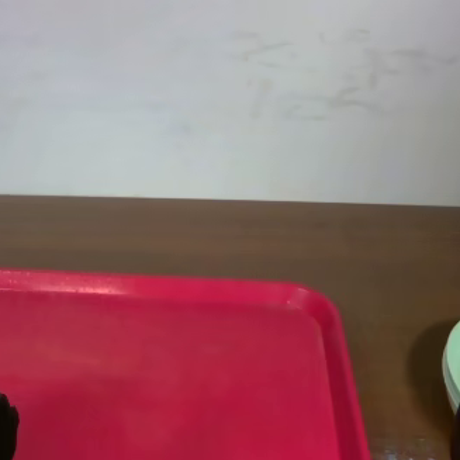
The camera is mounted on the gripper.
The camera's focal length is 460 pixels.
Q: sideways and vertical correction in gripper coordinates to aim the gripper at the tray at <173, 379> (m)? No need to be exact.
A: left by 0.04 / down by 0.15
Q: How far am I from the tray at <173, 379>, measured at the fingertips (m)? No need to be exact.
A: 0.25
